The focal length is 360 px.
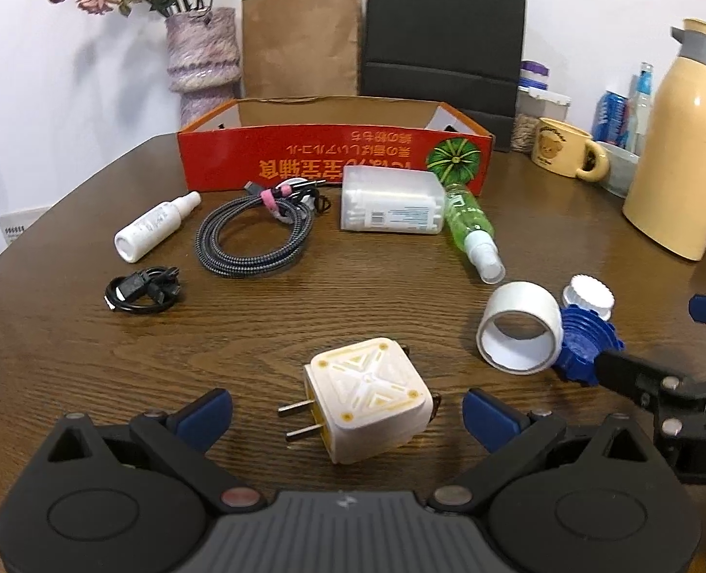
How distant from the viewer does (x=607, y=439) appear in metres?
0.068

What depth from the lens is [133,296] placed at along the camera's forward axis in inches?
8.50

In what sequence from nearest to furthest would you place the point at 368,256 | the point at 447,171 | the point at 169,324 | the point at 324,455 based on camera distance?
the point at 324,455, the point at 169,324, the point at 368,256, the point at 447,171

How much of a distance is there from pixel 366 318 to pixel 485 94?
1.613ft

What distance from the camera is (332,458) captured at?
140mm

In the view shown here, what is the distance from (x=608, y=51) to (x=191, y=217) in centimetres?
84.5

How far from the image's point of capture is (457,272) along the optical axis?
10.18 inches

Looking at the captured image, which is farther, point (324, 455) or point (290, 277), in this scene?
point (290, 277)

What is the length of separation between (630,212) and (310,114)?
49.3cm

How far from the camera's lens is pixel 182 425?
0.096 m

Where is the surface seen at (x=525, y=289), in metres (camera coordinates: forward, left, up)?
(0.174, -0.090, -0.001)

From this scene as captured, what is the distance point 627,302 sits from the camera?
24.3 centimetres

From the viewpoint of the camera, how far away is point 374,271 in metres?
0.255

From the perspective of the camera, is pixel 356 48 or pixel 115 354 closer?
pixel 115 354

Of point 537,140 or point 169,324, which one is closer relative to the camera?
point 169,324

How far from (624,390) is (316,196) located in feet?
0.842

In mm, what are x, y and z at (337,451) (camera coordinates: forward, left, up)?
(131, 6, -64)

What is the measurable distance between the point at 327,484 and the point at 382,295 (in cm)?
12.9

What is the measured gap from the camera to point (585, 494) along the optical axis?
0.163ft

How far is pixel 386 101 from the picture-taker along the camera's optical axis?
514mm

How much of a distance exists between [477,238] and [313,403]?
17.2 centimetres

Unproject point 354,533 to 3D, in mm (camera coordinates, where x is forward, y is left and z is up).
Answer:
(48, 0, -39)

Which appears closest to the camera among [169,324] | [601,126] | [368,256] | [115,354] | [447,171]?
[115,354]
